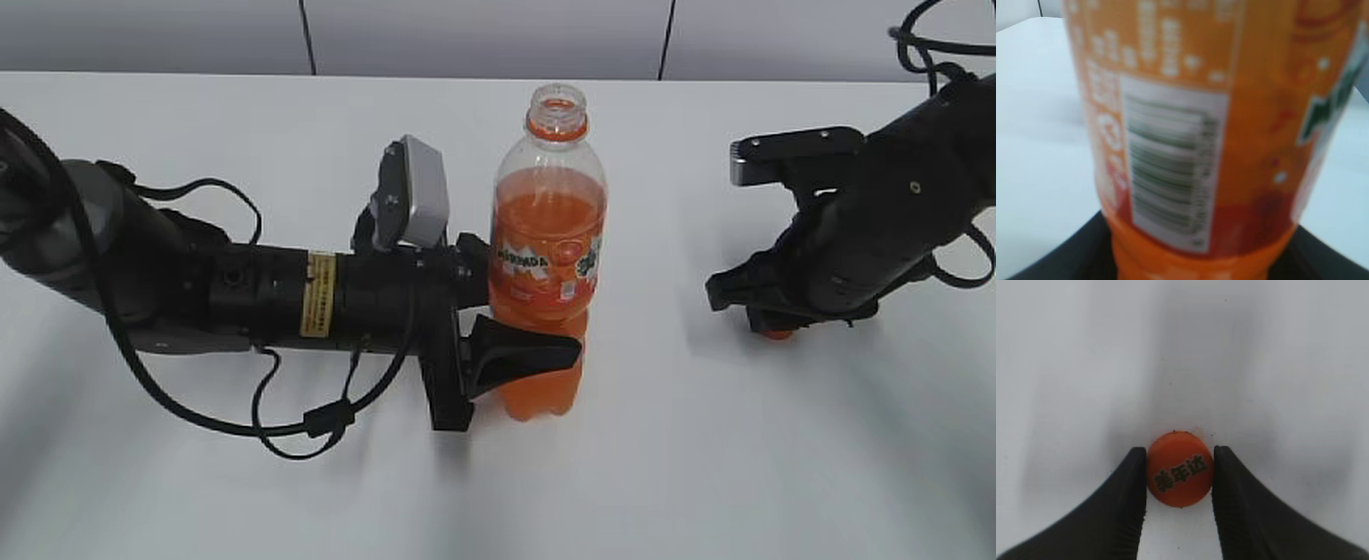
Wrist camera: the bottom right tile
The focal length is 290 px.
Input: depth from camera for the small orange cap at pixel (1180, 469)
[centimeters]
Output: The distance between the lens and the small orange cap at pixel (1180, 469) is 11.4 cm.
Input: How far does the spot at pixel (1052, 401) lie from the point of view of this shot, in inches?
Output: The spot at pixel (1052, 401) sits 4.8 in from the camera.
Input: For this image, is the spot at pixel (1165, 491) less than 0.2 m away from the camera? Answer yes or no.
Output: Yes
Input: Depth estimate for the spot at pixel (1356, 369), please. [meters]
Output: From where the picture was taken, the spot at pixel (1356, 369) is about 0.125 m away.
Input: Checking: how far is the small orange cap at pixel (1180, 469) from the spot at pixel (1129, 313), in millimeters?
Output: The distance of the small orange cap at pixel (1180, 469) from the spot at pixel (1129, 313) is about 68 mm.
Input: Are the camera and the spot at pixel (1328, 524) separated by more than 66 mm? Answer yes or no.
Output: Yes
